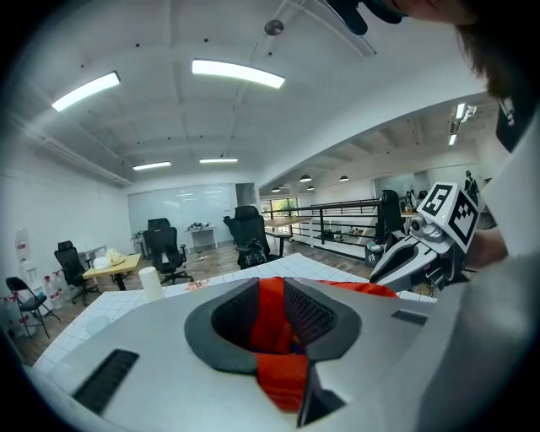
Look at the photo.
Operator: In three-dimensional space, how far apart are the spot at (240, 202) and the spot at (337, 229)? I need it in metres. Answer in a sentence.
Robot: I'd say 4.08 m.
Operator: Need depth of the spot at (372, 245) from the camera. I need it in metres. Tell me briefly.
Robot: Roughly 1.64 m.
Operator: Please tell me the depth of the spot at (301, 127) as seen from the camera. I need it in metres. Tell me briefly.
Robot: About 2.86 m from the camera.
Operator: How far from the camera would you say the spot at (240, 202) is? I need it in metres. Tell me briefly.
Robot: Close to 5.57 m.
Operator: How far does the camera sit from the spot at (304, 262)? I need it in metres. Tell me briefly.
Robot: 0.68 m from the camera.
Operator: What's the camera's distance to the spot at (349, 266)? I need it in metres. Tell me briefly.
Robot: 1.85 m or so.
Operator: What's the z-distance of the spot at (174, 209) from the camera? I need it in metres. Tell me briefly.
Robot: 4.14 m, roughly.
